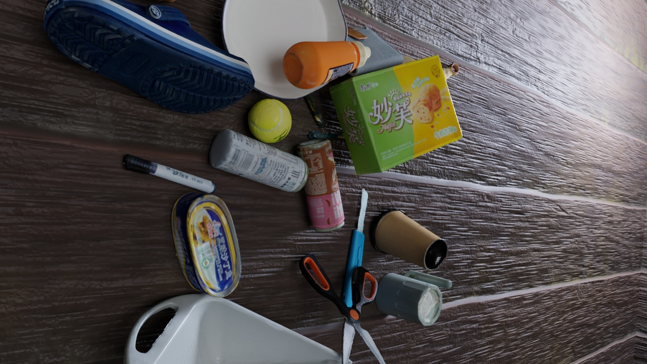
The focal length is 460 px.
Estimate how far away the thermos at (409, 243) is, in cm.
87.5
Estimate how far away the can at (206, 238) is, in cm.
64.5
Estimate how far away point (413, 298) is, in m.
0.877
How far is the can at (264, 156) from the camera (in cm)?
69.1
